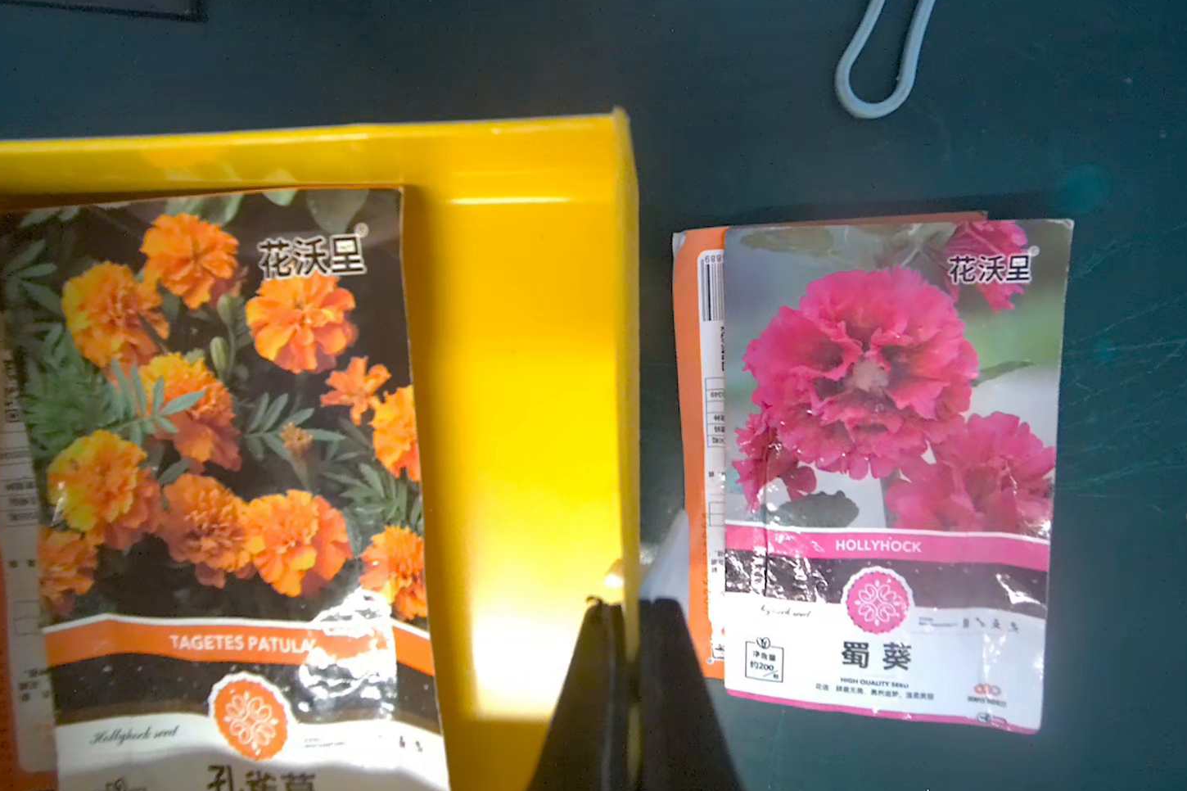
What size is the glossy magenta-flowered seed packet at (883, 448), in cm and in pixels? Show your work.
Actual size ≈ 17.3 cm
Endpoints: (867, 714), (897, 225)
Size in pixels = √((897 - 867)² + (714 - 225)²) = 490 px
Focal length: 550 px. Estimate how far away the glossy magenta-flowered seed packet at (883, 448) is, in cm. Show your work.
Distance = focal length × actual size / size in pixels = 550 × 17.3 / 490 = 19.4 cm
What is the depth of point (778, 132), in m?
0.203
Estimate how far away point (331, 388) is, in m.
0.140
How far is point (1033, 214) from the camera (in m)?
0.194
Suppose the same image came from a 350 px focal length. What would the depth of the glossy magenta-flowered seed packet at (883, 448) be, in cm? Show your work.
Distance = focal length × actual size / size in pixels = 350 × 17.3 / 490 = 12.4 cm
